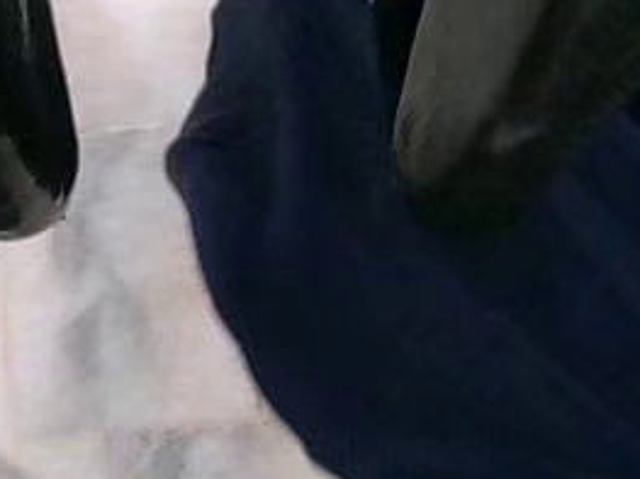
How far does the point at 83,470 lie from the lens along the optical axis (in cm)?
90.7

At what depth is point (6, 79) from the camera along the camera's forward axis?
6.9 cm

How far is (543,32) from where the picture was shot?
0.254 ft

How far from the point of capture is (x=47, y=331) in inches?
33.84

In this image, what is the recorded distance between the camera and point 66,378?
875 millimetres

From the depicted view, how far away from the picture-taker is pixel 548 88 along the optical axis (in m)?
0.084

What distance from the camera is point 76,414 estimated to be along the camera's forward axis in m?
0.888

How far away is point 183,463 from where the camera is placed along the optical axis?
2.944ft

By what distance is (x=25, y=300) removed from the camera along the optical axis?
85.0 cm
